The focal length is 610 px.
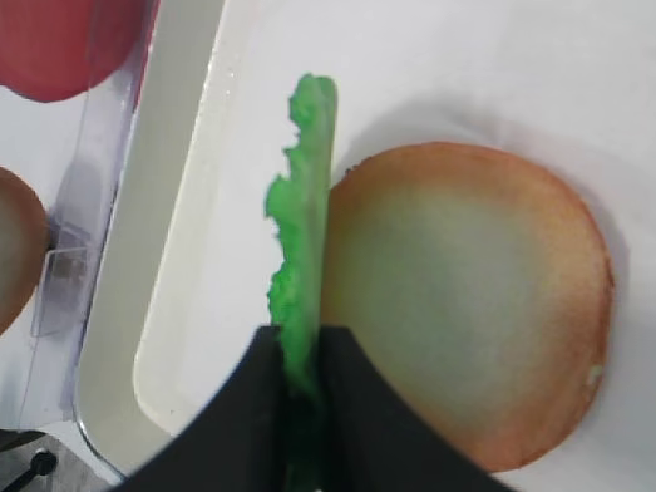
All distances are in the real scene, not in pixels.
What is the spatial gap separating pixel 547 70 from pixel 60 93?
0.548 feet

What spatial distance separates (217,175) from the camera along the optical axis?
0.242 m

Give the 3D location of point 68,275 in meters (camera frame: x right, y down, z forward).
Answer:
(-0.118, 0.013, 0.274)

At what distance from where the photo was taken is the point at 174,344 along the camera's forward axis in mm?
259

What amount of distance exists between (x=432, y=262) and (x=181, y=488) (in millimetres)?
128

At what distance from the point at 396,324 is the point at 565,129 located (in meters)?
0.075

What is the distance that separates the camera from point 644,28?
16.8 cm

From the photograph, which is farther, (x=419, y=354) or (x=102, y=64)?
(x=102, y=64)

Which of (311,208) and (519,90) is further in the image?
(519,90)

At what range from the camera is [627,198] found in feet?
0.568

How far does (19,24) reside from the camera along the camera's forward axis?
0.648ft

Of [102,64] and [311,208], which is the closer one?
[311,208]

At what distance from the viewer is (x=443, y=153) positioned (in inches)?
7.28

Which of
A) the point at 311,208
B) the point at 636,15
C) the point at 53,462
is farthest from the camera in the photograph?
the point at 53,462

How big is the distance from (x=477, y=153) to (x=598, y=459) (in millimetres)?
95

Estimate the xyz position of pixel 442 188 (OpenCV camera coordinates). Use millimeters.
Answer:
(33, -17, 181)

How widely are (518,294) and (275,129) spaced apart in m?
0.108

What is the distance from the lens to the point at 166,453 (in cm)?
7.4

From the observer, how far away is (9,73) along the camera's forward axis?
20.4cm

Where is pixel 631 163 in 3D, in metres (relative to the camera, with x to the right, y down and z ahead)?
(0.083, -0.023, 0.172)

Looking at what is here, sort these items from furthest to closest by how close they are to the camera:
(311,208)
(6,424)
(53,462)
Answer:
(53,462), (6,424), (311,208)

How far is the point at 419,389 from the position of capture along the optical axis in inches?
7.34
